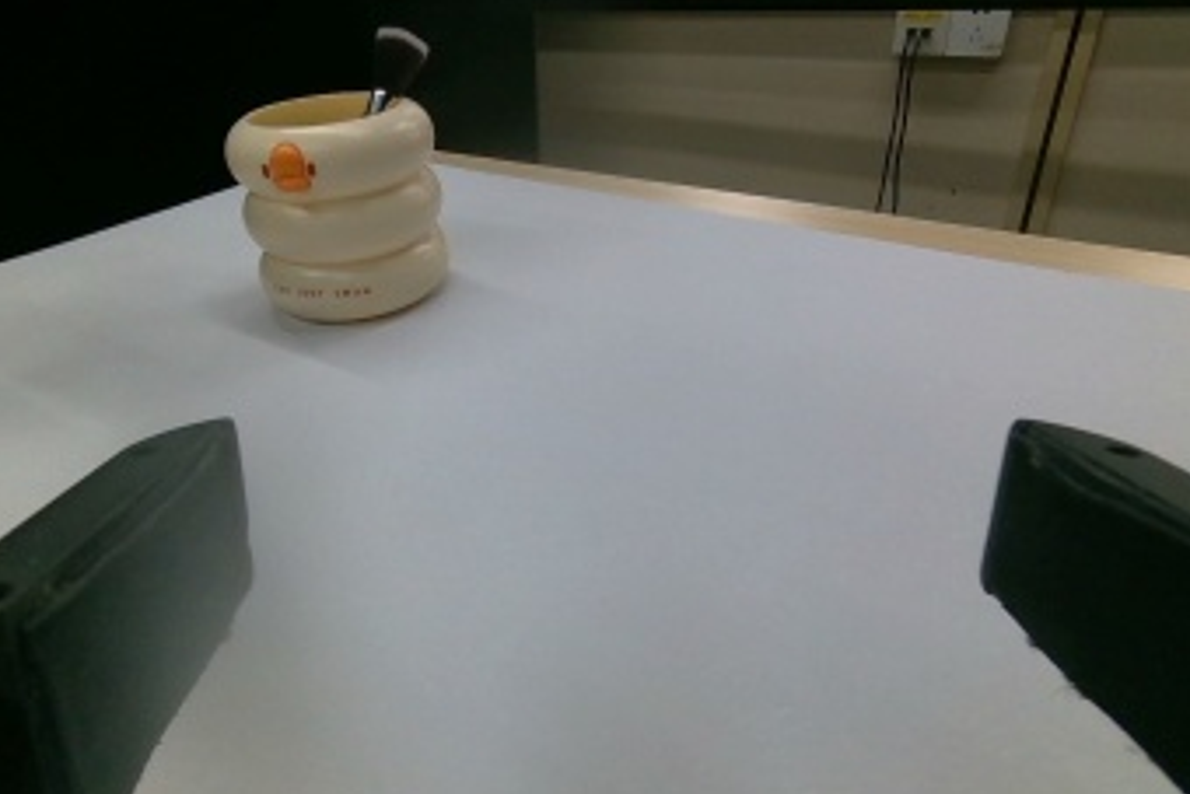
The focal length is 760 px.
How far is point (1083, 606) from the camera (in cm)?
7.5
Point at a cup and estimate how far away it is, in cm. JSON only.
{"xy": [341, 204], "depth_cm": 35.8}
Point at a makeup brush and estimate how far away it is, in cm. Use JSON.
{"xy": [400, 54], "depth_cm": 38.9}
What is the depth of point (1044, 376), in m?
0.304
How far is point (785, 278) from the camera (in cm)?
40.2
